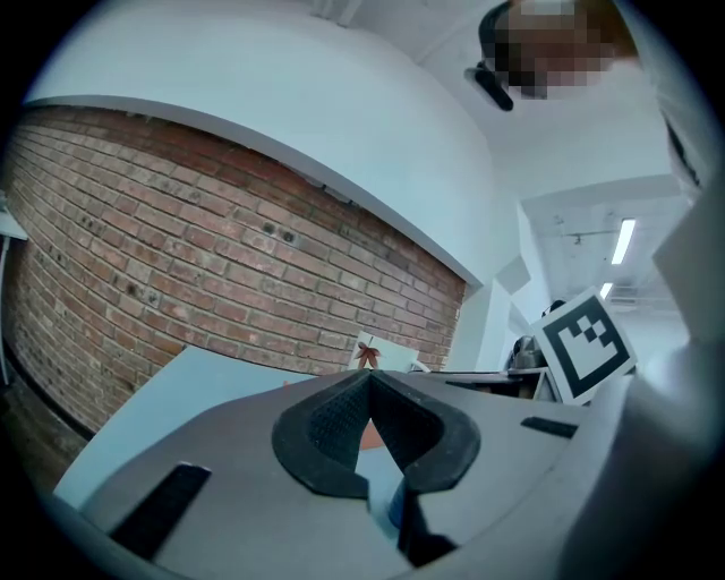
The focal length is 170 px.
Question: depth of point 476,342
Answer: 86.3 cm

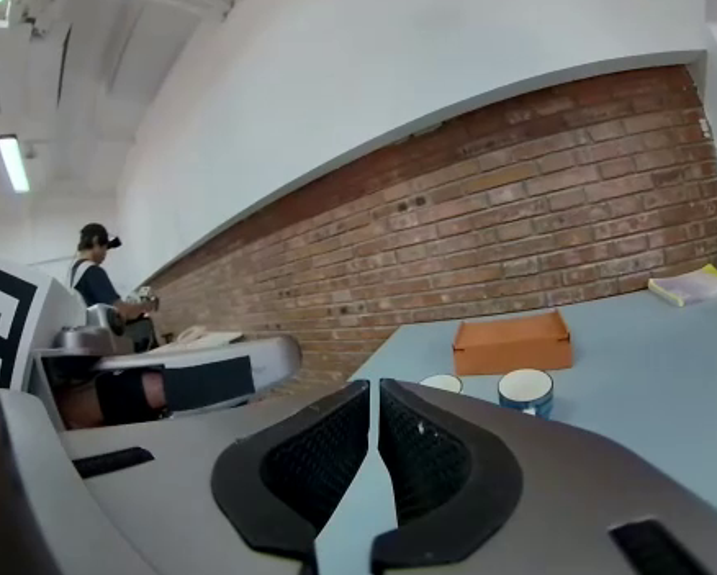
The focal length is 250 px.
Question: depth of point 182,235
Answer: 160.0 cm

